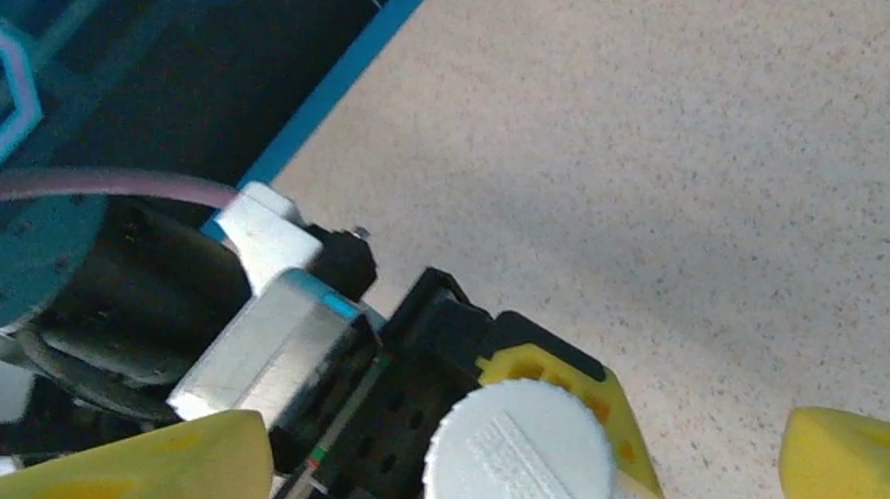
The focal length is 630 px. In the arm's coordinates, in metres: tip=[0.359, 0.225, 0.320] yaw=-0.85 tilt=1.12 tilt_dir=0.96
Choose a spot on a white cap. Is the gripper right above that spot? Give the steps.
White cap: at (521, 466)
Going straight down, the gripper lands at: (615, 488)
Gap right in the picture ≈ -0.018 m
Gap up in the picture ≈ 0.005 m
Picture right, in the arm's axes = (cos(yaw), sin(yaw)) = (cos(-0.85), sin(-0.85)) = (0.660, -0.751)
Picture up, in the arm's axes = (-sin(yaw), cos(yaw)) = (0.751, 0.660)
Move = gap right · picture right + gap up · picture up = -0.018 · (0.660, -0.751) + 0.005 · (0.751, 0.660) = (-0.008, 0.017) m
Goal = tip + move = (0.359, 0.225) + (-0.008, 0.017) = (0.351, 0.242) m
Length of the move = √((-0.008)² + 0.017²) = 0.019 m
Lined up (within 0.02 m)? 0.019 < 0.02, so yes
